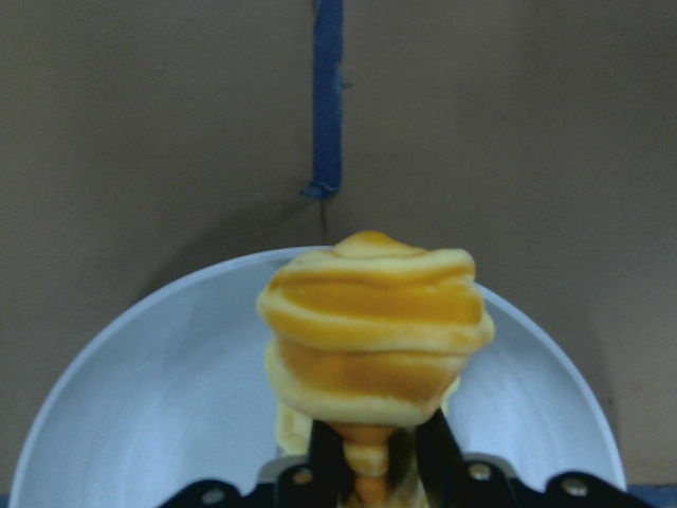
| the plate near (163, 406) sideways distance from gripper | left 7.7 cm |
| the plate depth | 18.0 cm |
